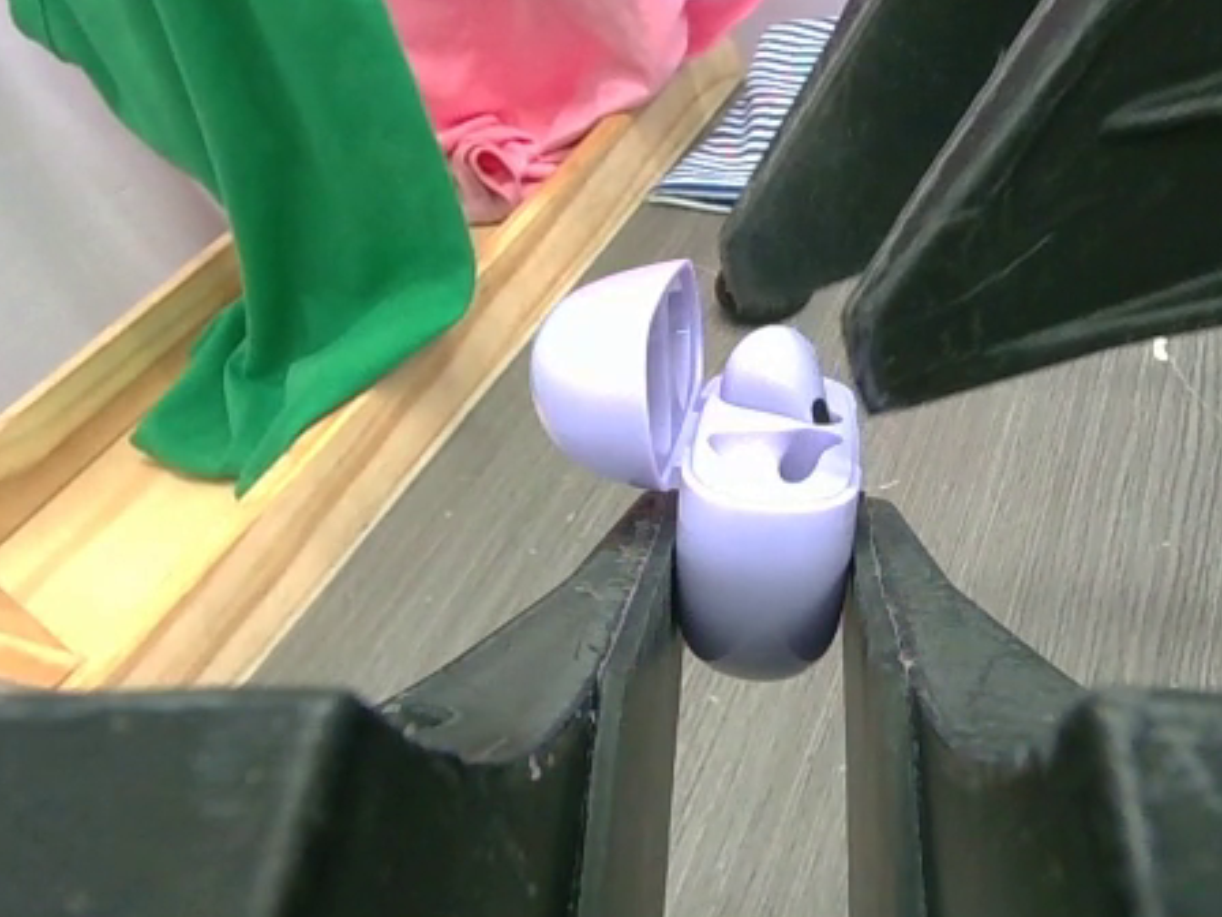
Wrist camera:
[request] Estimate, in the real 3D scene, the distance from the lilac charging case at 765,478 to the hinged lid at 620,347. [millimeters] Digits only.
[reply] 21
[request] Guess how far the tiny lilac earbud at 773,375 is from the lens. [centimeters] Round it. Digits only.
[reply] 13
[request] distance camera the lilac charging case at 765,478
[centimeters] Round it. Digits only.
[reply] 12
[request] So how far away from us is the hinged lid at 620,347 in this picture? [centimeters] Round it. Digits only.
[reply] 12
